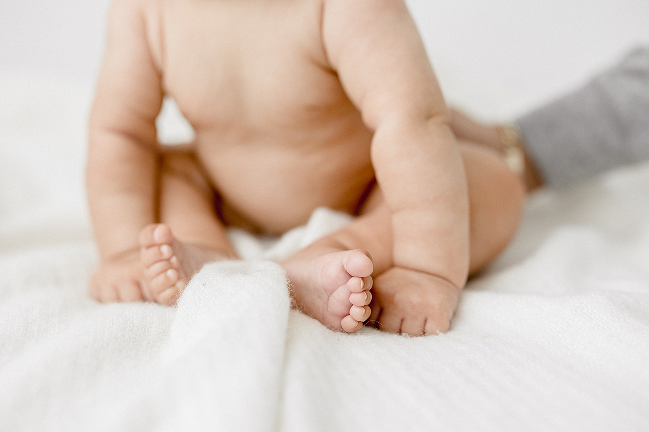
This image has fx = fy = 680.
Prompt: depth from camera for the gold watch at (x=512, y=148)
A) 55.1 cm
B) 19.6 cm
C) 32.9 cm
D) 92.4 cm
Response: A

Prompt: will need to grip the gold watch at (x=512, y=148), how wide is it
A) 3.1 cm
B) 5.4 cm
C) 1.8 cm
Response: C

